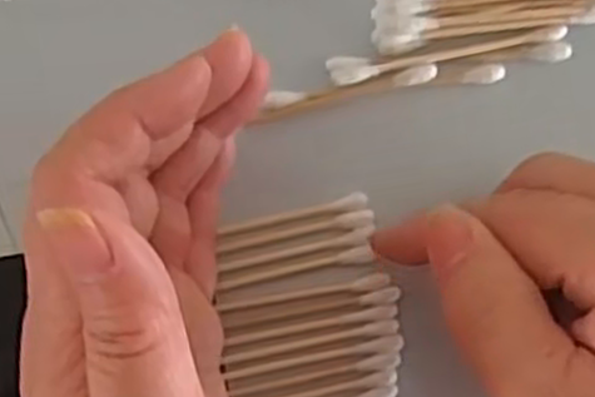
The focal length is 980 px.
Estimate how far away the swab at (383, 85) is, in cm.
28.3
